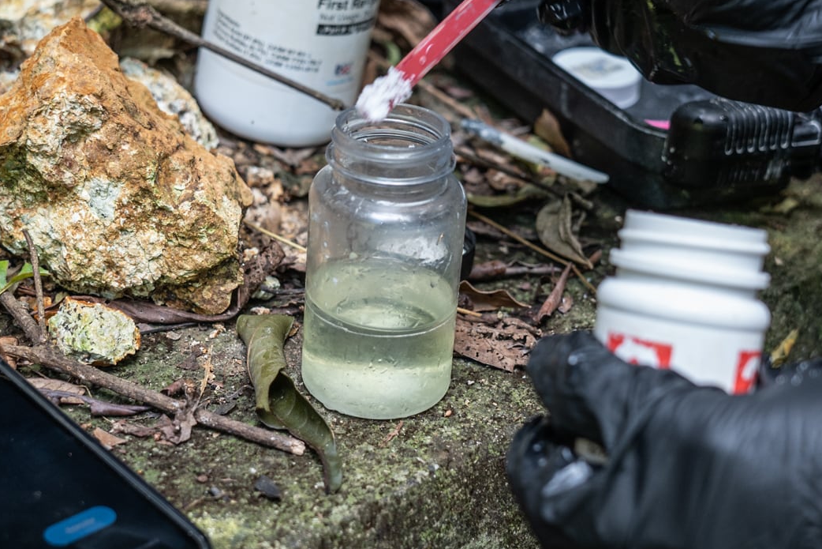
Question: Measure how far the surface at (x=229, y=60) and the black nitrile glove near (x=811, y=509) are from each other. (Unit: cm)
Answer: 25.0

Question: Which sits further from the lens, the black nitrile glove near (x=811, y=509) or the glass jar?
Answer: glass jar

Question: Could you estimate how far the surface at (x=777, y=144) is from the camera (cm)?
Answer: 50.4

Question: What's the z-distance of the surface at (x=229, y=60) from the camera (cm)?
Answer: 52.5

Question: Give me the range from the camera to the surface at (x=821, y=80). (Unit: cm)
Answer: 44.7

